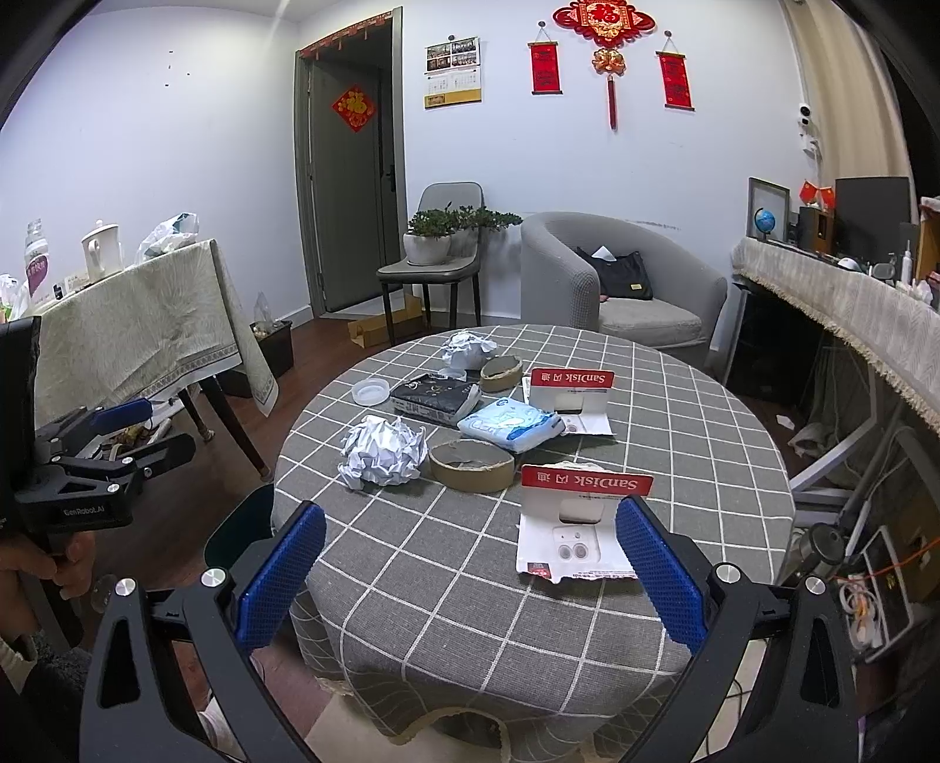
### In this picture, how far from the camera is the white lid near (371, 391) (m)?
0.381

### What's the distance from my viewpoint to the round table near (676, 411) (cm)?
32.8

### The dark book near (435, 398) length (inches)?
3.2

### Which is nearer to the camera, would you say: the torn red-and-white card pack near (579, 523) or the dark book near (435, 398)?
torn red-and-white card pack

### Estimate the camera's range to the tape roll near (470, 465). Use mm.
248

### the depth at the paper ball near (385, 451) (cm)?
24.6

